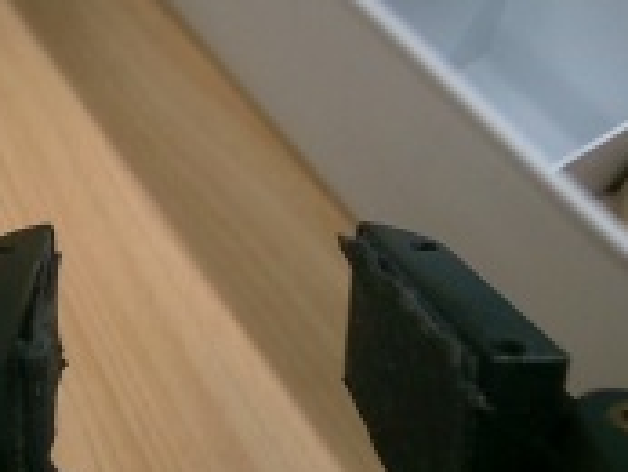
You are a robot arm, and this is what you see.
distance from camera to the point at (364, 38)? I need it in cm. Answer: 17.2cm
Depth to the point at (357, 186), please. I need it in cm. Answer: 21.9cm
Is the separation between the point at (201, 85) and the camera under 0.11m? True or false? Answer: False
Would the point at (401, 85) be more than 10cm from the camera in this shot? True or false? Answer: True
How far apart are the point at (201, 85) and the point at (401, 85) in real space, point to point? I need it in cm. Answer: 10.1cm
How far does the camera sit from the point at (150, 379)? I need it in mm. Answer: 203mm
